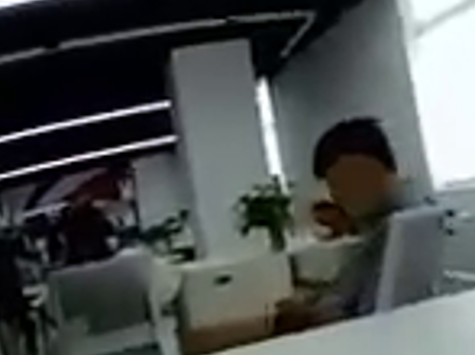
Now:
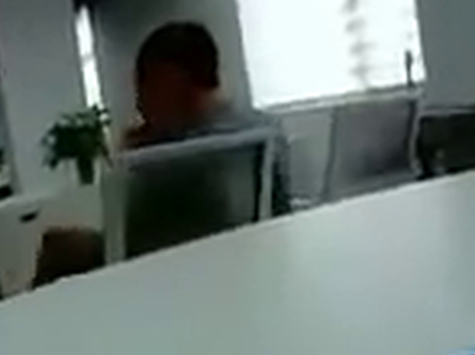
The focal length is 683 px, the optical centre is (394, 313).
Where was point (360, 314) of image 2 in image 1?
out of view
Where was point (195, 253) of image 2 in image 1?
[393, 318]
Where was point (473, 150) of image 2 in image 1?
out of view
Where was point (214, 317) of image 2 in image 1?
out of view
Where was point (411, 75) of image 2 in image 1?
out of view
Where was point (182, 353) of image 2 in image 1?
out of view
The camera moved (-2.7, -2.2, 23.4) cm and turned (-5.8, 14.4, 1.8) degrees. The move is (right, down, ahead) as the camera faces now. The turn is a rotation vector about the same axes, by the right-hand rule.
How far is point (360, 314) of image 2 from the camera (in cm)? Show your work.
Same point in image 1: out of view, so can't triangulate
Depth by eye: about 50.8 cm
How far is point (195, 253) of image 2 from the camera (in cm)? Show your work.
Same point in image 1: (393, 318)
Lens distortion: too large to triangulate
Depth by eye: about 83.4 cm
